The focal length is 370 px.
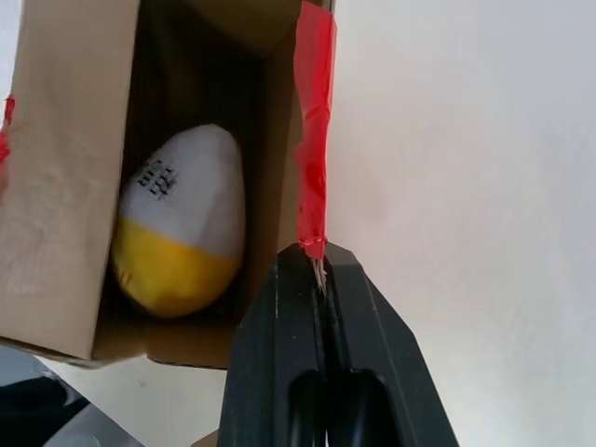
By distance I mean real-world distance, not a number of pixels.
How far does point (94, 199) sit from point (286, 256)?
2.62 inches

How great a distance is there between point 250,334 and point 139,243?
7.8 cm

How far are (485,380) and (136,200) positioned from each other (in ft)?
0.533

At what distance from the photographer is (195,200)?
0.135 m

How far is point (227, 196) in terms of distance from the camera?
0.144m

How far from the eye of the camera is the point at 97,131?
0.108 meters

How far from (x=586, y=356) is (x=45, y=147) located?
0.212 m

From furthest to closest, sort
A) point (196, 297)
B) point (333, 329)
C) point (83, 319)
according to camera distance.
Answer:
point (196, 297)
point (83, 319)
point (333, 329)

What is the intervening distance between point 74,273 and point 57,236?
12mm

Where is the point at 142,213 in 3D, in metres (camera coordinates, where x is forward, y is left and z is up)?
(0.125, 0.051, 0.003)

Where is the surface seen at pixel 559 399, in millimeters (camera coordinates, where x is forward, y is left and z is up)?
(151, -112, -74)

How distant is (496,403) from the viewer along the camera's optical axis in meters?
0.158

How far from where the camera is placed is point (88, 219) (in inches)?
4.18

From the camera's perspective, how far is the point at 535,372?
15.5cm

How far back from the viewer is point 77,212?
0.346ft

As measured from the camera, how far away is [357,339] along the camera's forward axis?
61 mm

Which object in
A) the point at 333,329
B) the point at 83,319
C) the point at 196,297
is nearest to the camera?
the point at 333,329

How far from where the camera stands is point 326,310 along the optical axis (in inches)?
2.68

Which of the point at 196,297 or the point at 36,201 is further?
the point at 196,297

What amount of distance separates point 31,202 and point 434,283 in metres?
0.160

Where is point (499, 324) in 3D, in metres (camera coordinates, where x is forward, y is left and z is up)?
(0.161, -0.093, -0.046)

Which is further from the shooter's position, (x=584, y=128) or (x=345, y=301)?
(x=584, y=128)

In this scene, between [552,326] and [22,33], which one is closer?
[22,33]
